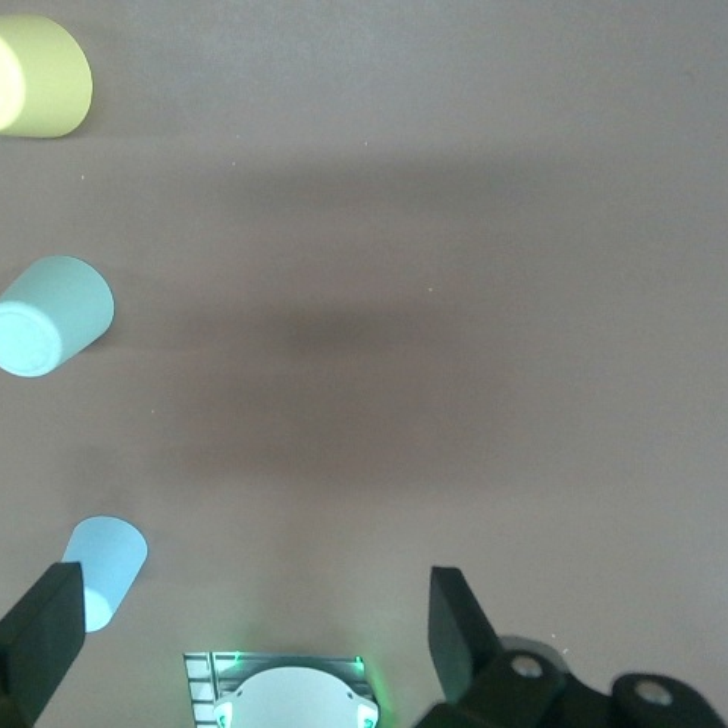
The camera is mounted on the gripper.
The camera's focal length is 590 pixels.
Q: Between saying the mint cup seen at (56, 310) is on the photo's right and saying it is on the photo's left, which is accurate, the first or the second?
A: The second
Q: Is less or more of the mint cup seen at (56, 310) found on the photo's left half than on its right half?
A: More
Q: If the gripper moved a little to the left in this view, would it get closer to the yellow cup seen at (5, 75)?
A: Yes
